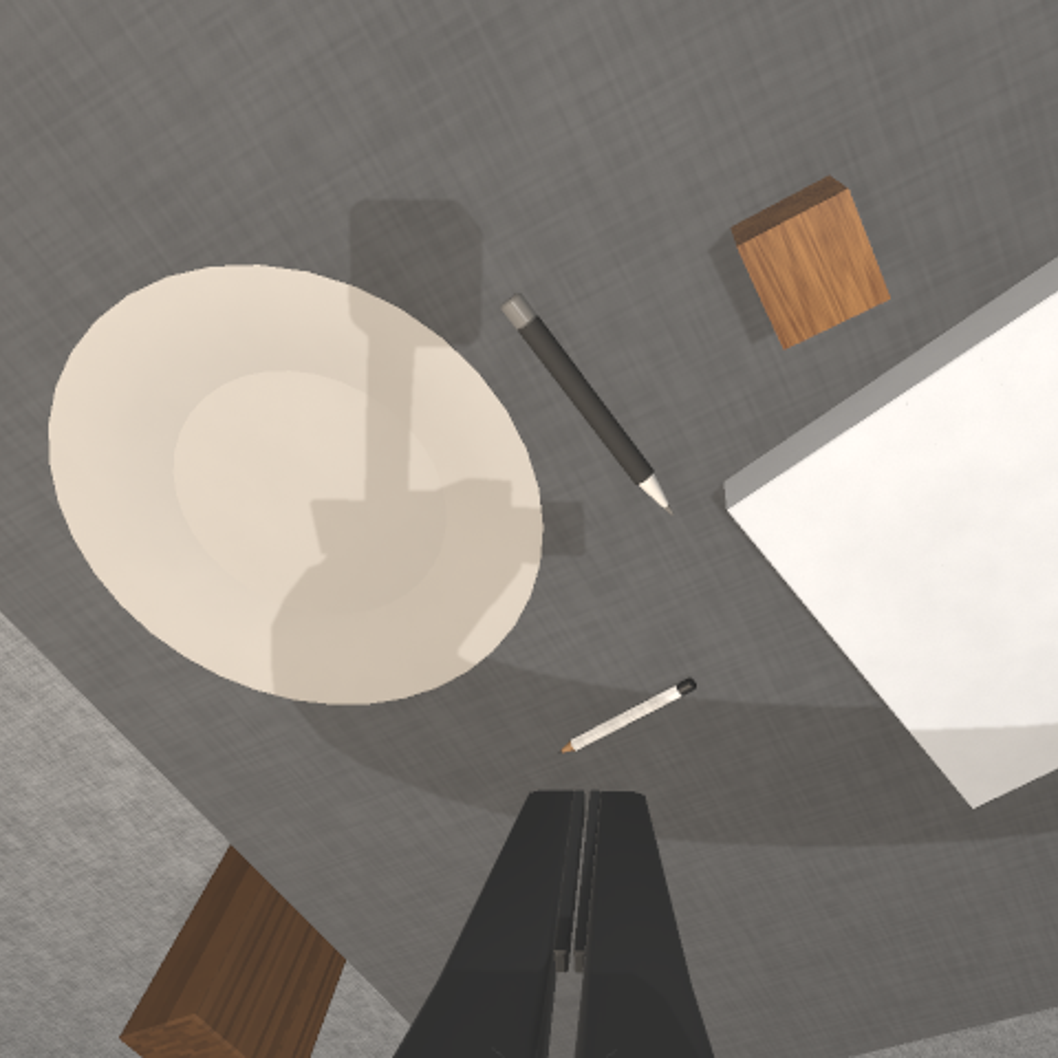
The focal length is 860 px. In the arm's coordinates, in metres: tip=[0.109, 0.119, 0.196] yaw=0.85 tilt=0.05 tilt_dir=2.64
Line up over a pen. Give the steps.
Pen: at (583, 395)
Spot straight below the gripper: (647, 315)
Gap right in the image ≈ -0.026 m
Gap up in the image ≈ -0.032 m
Image right, in the arm's axes = (cos(yaw), sin(yaw)) = (cos(0.85), sin(0.85)) = (0.660, 0.751)
Image up, in the arm's axes = (-sin(yaw), cos(yaw)) = (-0.751, 0.660)
Move = gap right × image right + gap up × image up = -0.026 × (0.660, 0.751) + (-0.032) × (-0.751, 0.660) = (0.007, -0.041) m
Target = tip + move = (0.109, 0.119) + (0.007, -0.041) = (0.116, 0.078) m
Distance to move = √(0.007² + (-0.041)²) = 0.042 m
Already lined up (within 0.02 m)? 0.042 ≥ 0.02, so no
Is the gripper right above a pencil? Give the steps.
Pencil: at (631, 715)
Spot straight below the gripper: (647, 315)
Gap right in the image ≈ -0.007 m
Gap up in the image ≈ -0.209 m
Image right, in the arm's axes = (cos(yaw), sin(yaw)) = (cos(0.85), sin(0.85)) = (0.660, 0.751)
Image up, in the arm's axes = (-sin(yaw), cos(yaw)) = (-0.751, 0.660)
Move = gap right × image right + gap up × image up = -0.007 × (0.660, 0.751) + (-0.209) × (-0.751, 0.660) = (0.152, -0.143) m
Target = tip + move = (0.109, 0.119) + (0.152, -0.143) = (0.261, -0.024) m
Distance to move = √(0.152² + (-0.143)²) = 0.209 m
Lined up (within 0.02 m)? 0.209 ≥ 0.02, so no
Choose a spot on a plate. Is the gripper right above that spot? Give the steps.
Plate: at (296, 483)
Spot straight below the gripper: (647, 315)
Gap right in the image ≈ -0.160 m
Gap up in the image ≈ -0.079 m
Image right, in the arm's axes = (cos(yaw), sin(yaw)) = (cos(0.85), sin(0.85)) = (0.660, 0.751)
Image up, in the arm's axes = (-sin(yaw), cos(yaw)) = (-0.751, 0.660)
Move = gap right × image right + gap up × image up = -0.160 × (0.660, 0.751) + (-0.079) × (-0.751, 0.660) = (-0.046, -0.172) m
Target = tip + move = (0.109, 0.119) + (-0.046, -0.172) = (0.063, -0.053) m
Distance to move = √((-0.046)² + (-0.172)²) = 0.178 m
Lined up (within 0.02 m)? 0.178 ≥ 0.02, so no
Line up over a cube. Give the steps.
Cube: at (810, 261)
Spot straight below the gripper: (647, 315)
Gap right in the image ≈ 0.059 m
Gap up in the image ≈ 0.030 m
Image right, in the arm's axes = (cos(yaw), sin(yaw)) = (cos(0.85), sin(0.85)) = (0.660, 0.751)
Image up, in the arm's axes = (-sin(yaw), cos(yaw)) = (-0.751, 0.660)
Move = gap right × image right + gap up × image up = 0.059 × (0.660, 0.751) + 0.030 × (-0.751, 0.660) = (0.016, 0.064) m
Target = tip + move = (0.109, 0.119) + (0.016, 0.064) = (0.125, 0.183) m
Distance to move = √(0.016² + 0.064²) = 0.066 m
Already lined up (within 0.02 m)? 0.066 ≥ 0.02, so no
